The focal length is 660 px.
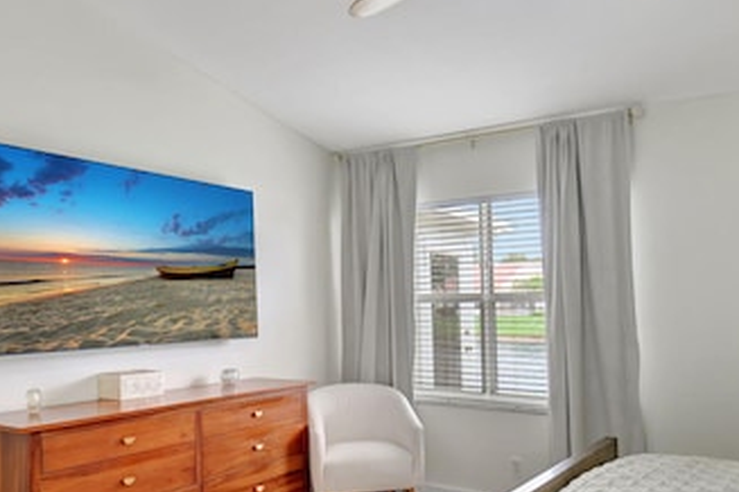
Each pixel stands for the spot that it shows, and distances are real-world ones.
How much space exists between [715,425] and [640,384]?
1.39 ft

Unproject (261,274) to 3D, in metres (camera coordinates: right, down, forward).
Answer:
(-0.65, 0.19, 4.14)

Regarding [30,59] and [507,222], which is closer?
[30,59]

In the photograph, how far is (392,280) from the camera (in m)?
4.35

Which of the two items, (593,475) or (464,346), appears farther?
(464,346)

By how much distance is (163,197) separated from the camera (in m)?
3.59

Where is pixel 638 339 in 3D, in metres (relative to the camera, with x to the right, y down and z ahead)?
(1.48, 0.51, 3.45)

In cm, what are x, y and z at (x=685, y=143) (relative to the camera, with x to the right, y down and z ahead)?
(168, -53, 345)

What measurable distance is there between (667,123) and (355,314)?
7.32 ft

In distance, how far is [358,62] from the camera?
3.52 m

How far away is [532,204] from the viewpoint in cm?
399

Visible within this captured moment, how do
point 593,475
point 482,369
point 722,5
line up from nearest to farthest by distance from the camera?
point 593,475 < point 722,5 < point 482,369

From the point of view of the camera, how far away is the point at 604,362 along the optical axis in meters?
3.46

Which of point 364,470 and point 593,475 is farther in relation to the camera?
point 364,470

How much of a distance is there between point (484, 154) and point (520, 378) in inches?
55.5

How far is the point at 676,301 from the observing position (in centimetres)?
338

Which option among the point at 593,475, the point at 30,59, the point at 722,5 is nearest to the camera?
the point at 593,475

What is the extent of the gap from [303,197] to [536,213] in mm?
1547

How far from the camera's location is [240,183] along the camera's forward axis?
13.4ft

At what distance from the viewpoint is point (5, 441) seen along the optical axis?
8.54 feet

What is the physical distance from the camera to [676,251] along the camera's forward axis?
3414mm

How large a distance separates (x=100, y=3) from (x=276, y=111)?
1.15 m

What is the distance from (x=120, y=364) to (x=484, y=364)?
2.09 m
